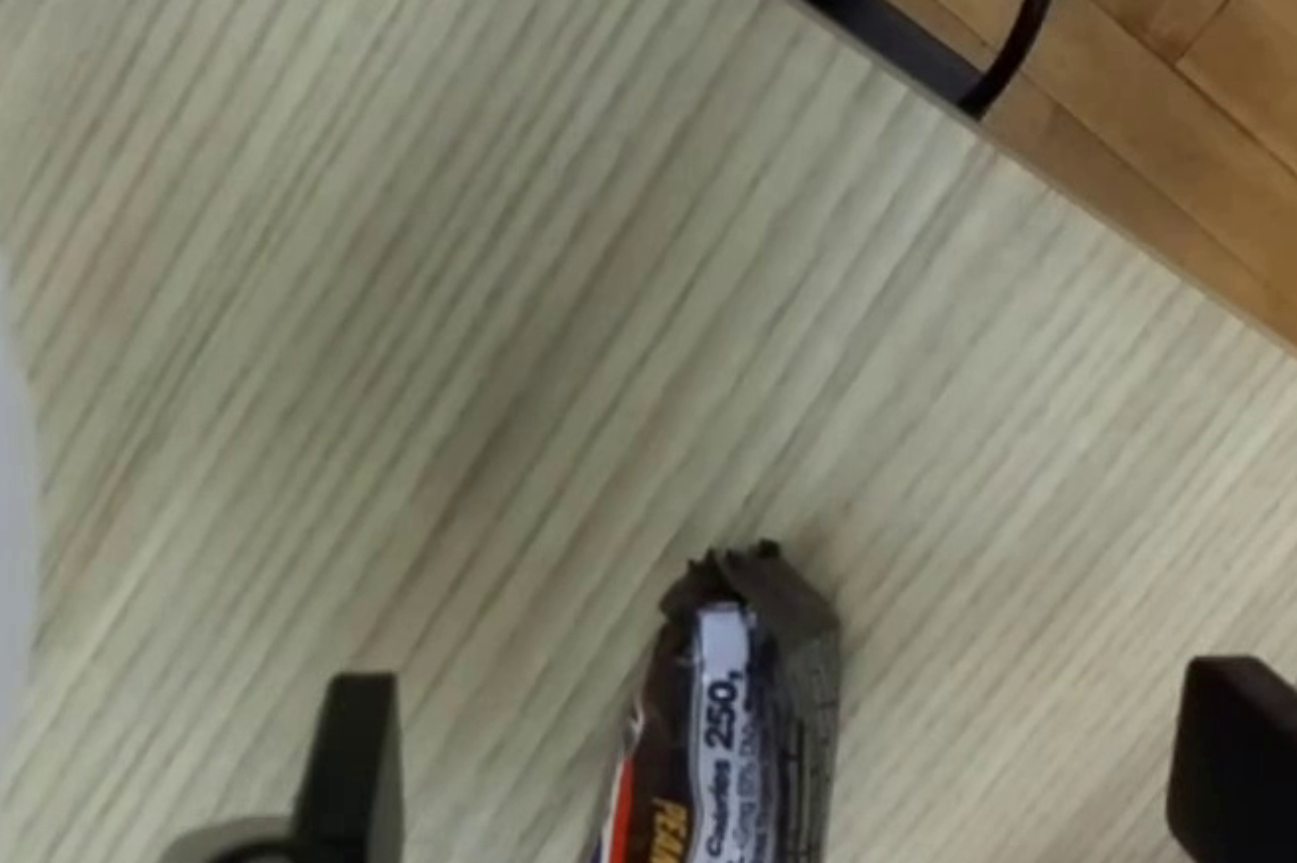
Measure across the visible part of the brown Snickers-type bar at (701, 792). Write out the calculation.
Actual size ≈ 2.9 cm
Opposite edges: (615, 775), (828, 818)
Size in pixels = √((828 − 615)² + (818 − 775)²) = 217 px
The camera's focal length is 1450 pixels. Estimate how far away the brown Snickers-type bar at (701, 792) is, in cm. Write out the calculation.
Depth = focal length × actual size / size in pixels = 1450 × 2.9 / 217 = 19.4 cm
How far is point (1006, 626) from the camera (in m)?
0.213
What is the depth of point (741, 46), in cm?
19.8
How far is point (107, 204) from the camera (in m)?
0.202
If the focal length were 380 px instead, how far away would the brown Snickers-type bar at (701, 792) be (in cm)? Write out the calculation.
Depth = focal length × actual size / size in pixels = 380 × 2.9 / 217 = 5.1 cm
